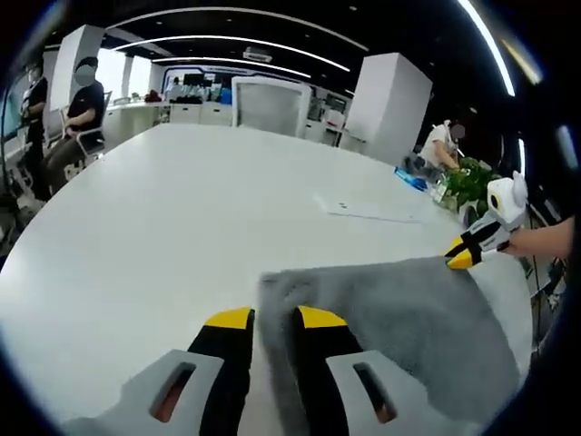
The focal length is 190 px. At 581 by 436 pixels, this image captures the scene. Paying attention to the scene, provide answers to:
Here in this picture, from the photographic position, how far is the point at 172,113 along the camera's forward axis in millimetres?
1865

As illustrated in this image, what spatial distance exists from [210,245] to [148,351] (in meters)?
0.11

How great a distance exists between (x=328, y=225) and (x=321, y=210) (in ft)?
0.12

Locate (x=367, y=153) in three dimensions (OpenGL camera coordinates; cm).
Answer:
(146.6, 114.1, -291.3)

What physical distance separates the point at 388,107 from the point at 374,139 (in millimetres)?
648

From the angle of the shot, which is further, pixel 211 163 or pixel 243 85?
pixel 243 85

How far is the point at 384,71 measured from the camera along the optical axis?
2.28 metres

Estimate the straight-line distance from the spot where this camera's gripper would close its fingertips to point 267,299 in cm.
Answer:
1.2

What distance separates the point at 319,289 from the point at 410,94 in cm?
389.3

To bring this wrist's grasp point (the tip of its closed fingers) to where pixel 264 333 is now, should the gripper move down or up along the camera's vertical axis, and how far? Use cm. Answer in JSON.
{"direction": "down", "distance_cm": 2.4}

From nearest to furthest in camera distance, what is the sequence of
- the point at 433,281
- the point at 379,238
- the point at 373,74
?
1. the point at 433,281
2. the point at 379,238
3. the point at 373,74

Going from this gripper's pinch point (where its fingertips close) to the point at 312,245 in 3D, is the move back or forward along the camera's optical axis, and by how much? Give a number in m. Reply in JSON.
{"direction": "forward", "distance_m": 0.080}

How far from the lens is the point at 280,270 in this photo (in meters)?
0.17

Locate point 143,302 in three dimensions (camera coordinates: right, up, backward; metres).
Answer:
(-0.098, -0.059, -0.103)

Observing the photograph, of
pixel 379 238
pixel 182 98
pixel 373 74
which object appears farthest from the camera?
pixel 373 74

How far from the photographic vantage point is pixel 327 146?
789mm

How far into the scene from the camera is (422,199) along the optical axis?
0.55 metres

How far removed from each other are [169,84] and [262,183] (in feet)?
22.04

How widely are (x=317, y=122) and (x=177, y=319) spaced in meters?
2.71

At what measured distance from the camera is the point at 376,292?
0.15 m

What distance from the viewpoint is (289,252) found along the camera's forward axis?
0.19m

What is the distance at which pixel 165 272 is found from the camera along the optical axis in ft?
0.43

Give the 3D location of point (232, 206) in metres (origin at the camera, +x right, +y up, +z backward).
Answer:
(-0.059, 0.017, -0.230)

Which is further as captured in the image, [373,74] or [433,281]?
[373,74]

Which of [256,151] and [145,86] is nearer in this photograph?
[256,151]

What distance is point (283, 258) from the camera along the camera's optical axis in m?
0.18

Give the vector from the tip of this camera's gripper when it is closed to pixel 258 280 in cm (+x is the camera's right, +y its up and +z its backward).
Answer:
(-1.6, 0.2, -2.7)
